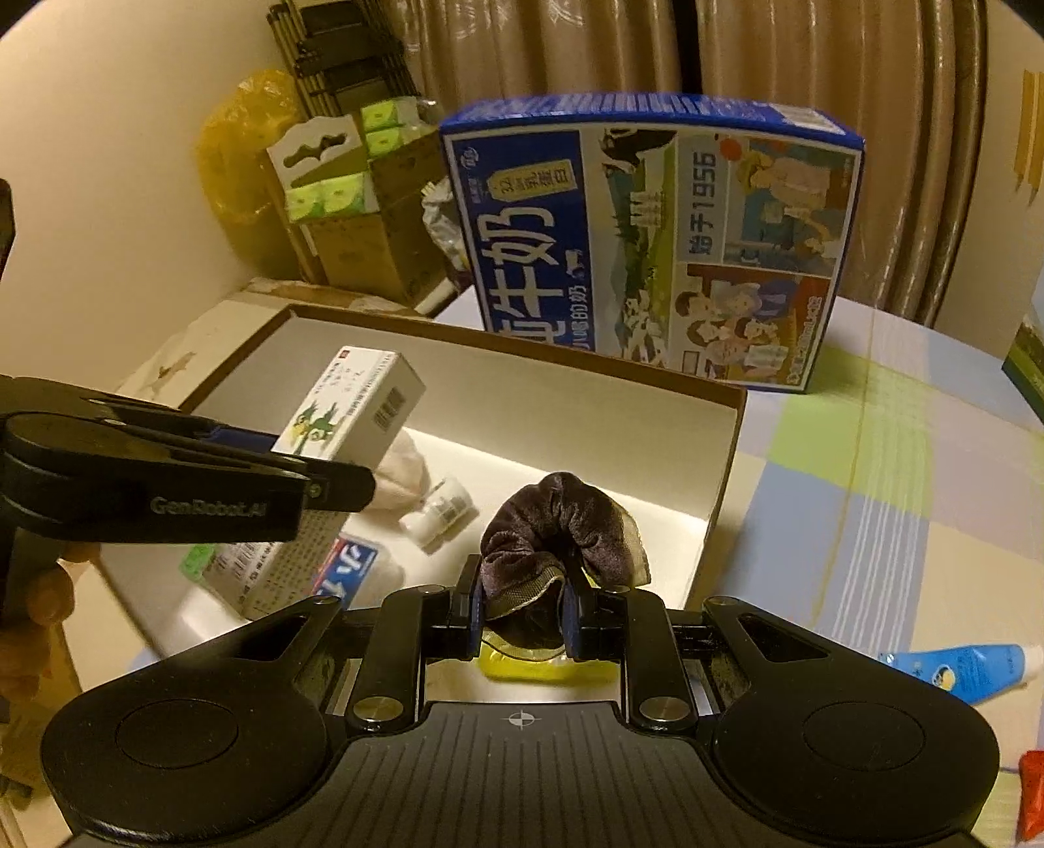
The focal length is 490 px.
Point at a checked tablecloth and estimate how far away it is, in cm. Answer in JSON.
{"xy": [868, 496], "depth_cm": 29.8}
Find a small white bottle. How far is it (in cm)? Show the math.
Location: (439, 513)
Opposite edges: (408, 537), (463, 488)
Span in the image = √((463 - 408)² + (537 - 488)²) = 74 px
Physical span ≈ 4.9 cm
Distance from the camera = focal length · physical span / span in the image = 490 · 4.9 / 74 = 32.4 cm
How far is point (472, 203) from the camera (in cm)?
31.0
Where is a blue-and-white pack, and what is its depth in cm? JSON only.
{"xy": [346, 575], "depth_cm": 28.2}
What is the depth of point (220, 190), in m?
1.117
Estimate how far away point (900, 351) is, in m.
0.392
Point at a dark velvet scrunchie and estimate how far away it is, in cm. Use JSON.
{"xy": [562, 522], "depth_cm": 13.9}
